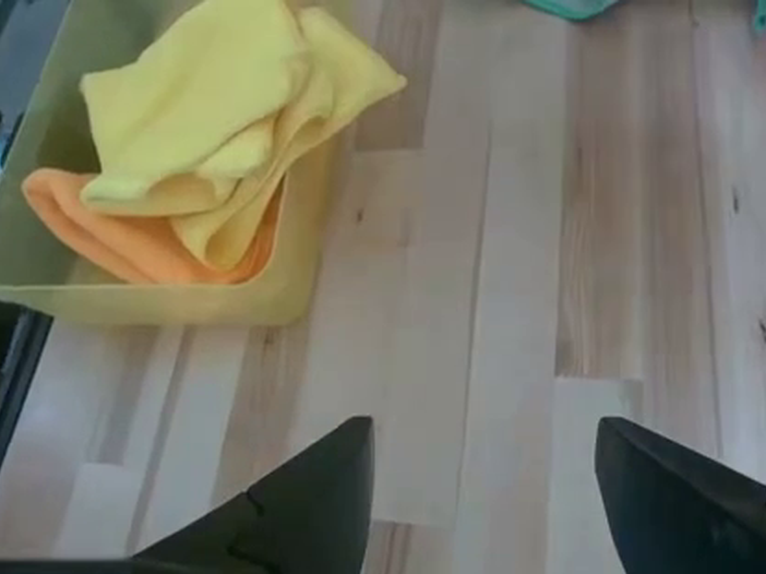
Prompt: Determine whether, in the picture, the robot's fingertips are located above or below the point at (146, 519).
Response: The robot's fingertips appear above the point at (146, 519) in the picture.

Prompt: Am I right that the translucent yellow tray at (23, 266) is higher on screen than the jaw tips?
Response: Yes.

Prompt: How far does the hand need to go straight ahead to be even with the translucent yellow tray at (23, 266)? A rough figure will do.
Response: 10in from the fingertips.

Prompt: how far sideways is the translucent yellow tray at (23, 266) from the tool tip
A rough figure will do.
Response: Best guess: 10in left.

